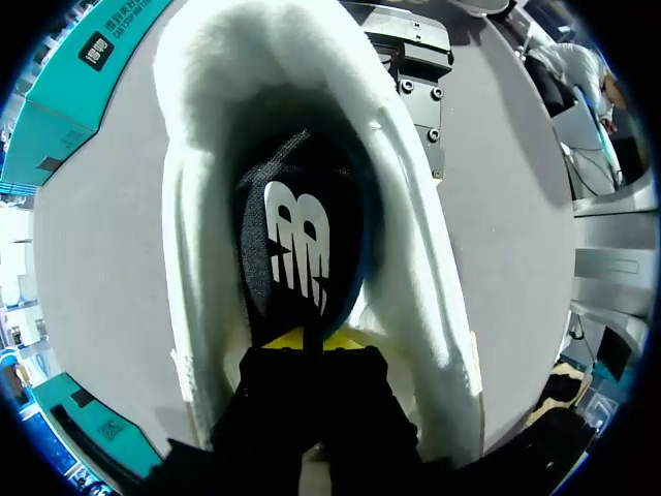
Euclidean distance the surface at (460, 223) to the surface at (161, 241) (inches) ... 8.8
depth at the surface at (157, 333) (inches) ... 5.3
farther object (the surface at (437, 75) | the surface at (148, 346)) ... surface at (148, 346)
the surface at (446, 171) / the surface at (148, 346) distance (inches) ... 11.4
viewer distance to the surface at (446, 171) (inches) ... 5.3
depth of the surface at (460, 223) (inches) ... 5.4
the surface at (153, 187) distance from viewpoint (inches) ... 5.2
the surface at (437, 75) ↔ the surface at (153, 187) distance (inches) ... 8.0
